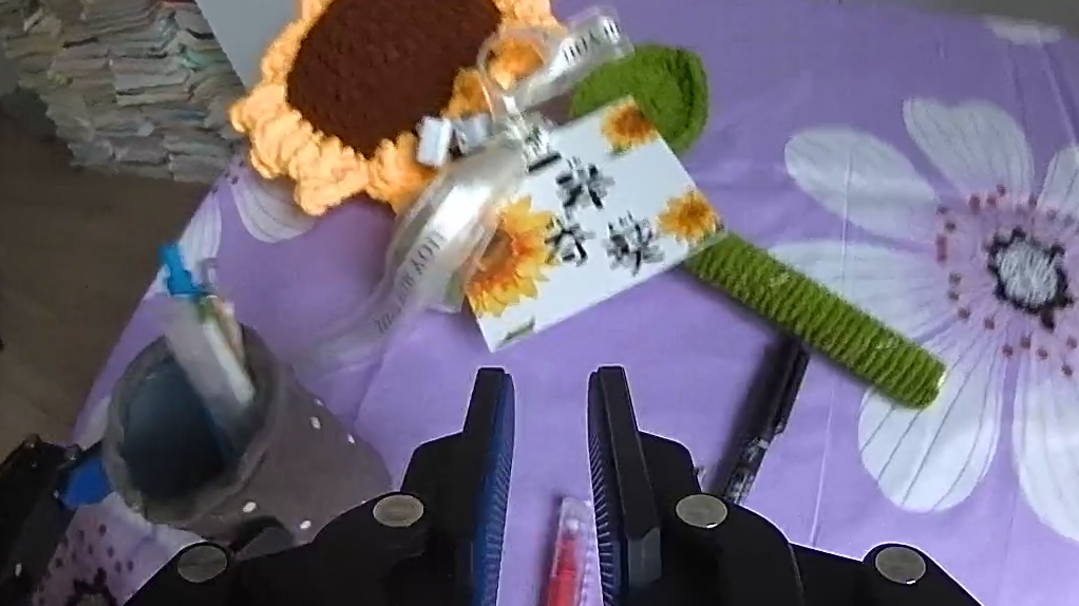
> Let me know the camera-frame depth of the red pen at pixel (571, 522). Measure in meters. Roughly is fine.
0.22 meters.
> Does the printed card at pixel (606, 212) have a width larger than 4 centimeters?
Yes.
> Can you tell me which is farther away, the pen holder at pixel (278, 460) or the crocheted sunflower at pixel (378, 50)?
The crocheted sunflower.
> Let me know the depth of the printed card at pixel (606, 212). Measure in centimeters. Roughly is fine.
28 centimeters.
